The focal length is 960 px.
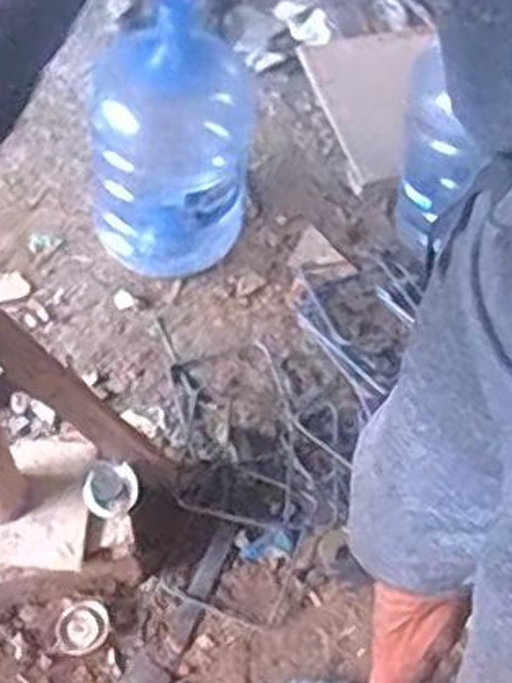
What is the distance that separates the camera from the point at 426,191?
183.3cm

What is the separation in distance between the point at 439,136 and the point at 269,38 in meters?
0.614

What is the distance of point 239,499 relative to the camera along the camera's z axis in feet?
4.995

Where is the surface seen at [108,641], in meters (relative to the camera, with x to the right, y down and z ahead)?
(-0.213, 0.435, 1.353)

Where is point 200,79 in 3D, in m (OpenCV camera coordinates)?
(-0.093, -0.431, 1.592)

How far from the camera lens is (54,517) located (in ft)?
4.277

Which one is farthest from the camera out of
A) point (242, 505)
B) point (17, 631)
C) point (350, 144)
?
point (350, 144)

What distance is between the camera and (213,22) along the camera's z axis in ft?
7.263

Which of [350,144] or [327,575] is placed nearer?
[327,575]

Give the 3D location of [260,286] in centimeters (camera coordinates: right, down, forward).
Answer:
(0.8, -10.3, 184.0)

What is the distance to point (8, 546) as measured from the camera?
1268 mm

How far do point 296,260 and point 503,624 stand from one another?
4.080ft

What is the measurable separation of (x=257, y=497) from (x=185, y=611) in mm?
223

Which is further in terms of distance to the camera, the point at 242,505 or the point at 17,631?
the point at 242,505

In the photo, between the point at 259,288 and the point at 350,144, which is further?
the point at 350,144

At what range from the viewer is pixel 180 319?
1.767 metres

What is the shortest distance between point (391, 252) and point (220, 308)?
0.372 m

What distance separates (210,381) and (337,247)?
1.478ft

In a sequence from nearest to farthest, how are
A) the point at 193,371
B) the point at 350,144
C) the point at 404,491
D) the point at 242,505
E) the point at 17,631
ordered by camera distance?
the point at 404,491 < the point at 17,631 < the point at 242,505 < the point at 193,371 < the point at 350,144

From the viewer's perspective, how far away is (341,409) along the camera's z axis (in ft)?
5.467

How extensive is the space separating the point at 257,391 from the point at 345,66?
0.932 metres

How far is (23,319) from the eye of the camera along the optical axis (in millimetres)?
1727

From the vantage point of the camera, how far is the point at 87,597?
1.385m
